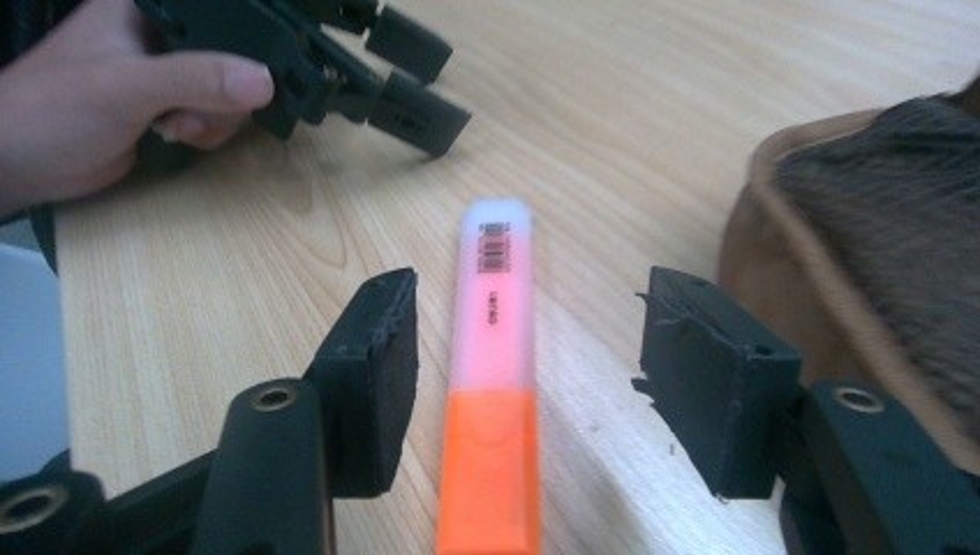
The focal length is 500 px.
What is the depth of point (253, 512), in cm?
5.0
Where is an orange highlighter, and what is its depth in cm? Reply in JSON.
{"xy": [493, 382], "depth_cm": 14.0}
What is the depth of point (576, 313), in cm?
16.8
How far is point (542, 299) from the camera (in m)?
0.17
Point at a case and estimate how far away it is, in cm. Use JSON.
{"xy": [879, 264], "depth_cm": 11.6}
